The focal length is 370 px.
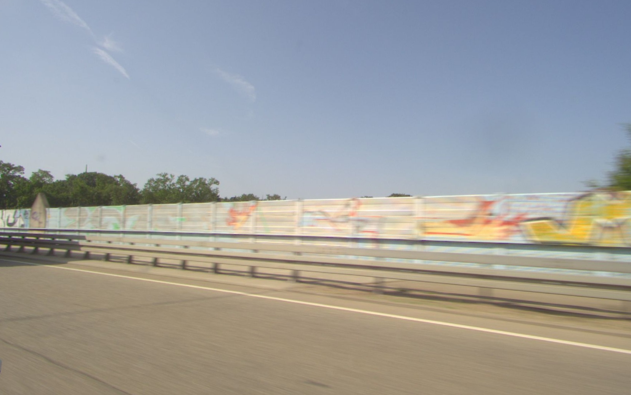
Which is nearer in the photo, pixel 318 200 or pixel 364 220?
pixel 364 220

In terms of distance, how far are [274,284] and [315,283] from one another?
912mm

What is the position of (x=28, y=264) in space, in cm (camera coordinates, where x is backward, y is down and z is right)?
(-1232, 207, -917)

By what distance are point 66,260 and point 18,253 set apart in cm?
456

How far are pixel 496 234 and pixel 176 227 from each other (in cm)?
1210

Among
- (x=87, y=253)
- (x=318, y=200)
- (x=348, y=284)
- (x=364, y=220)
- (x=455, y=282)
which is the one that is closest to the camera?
(x=455, y=282)

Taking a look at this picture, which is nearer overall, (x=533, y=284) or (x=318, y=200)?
(x=533, y=284)

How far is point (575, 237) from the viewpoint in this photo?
7869 mm

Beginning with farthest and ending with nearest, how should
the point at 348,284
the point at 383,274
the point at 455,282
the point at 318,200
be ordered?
1. the point at 318,200
2. the point at 348,284
3. the point at 383,274
4. the point at 455,282

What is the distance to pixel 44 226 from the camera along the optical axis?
21895mm

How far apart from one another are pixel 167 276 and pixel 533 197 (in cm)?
909

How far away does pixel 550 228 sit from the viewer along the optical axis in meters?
8.17

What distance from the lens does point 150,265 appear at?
446 inches

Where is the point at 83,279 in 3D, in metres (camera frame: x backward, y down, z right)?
(-9.41, 1.95, -5.69)

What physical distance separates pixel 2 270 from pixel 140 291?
20.5 ft

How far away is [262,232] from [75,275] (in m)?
5.39

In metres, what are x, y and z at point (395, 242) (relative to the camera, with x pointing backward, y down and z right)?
(-10.21, 1.18, 2.21)

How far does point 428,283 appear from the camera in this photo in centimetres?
646

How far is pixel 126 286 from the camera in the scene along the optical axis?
8495mm

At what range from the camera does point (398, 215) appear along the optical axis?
33.5ft

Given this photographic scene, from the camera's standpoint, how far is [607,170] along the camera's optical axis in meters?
10.6

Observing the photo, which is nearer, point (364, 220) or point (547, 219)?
point (547, 219)

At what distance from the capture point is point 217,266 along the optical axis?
32.8ft
